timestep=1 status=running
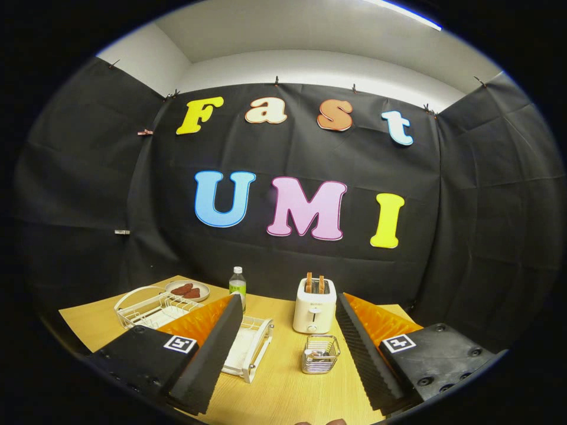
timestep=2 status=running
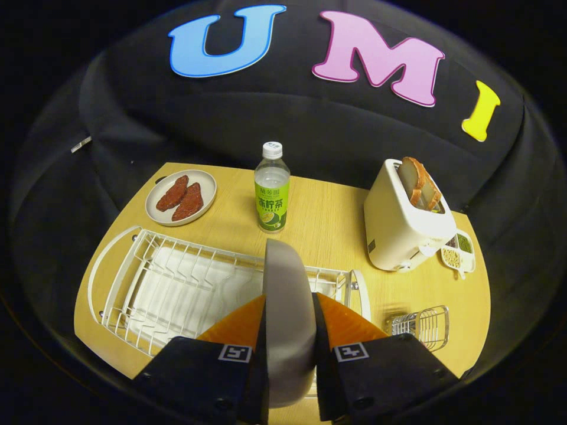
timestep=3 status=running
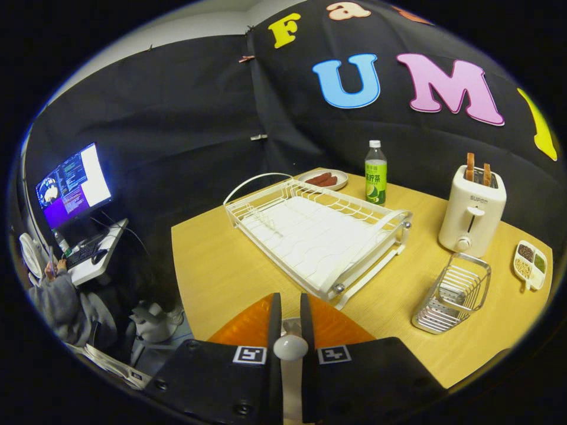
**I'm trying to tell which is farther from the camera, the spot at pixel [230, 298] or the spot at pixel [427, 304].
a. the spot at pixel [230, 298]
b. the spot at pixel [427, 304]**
a

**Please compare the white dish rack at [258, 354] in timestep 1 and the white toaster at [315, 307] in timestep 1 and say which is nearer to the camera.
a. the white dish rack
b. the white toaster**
a

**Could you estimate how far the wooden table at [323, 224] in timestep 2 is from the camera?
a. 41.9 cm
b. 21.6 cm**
a

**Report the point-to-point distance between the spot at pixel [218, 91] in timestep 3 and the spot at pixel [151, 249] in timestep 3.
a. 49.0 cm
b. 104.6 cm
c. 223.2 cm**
b

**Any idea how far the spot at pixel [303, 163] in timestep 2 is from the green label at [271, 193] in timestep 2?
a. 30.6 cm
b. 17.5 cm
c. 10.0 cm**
a

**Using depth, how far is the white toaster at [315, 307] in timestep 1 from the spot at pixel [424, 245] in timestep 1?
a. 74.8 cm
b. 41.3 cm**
a

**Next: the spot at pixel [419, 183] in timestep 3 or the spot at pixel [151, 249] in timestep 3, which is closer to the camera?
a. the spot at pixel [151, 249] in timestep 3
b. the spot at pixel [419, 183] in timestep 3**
b

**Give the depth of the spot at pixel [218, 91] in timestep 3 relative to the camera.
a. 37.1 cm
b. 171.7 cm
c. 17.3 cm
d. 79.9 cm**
d

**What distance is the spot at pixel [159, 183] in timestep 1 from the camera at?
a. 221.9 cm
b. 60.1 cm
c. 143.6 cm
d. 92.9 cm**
d

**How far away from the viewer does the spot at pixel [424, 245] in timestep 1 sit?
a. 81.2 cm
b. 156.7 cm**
a

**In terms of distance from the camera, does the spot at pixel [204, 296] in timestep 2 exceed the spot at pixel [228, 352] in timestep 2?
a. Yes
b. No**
a

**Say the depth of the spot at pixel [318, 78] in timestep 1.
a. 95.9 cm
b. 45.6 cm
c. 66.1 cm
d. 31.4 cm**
a

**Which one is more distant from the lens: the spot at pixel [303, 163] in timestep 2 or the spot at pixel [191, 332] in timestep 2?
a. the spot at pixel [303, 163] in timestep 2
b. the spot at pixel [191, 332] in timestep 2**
a

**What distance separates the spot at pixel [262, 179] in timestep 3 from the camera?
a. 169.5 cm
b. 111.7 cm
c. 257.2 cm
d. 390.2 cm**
b

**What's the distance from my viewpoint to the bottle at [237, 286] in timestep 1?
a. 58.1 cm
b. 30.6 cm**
a

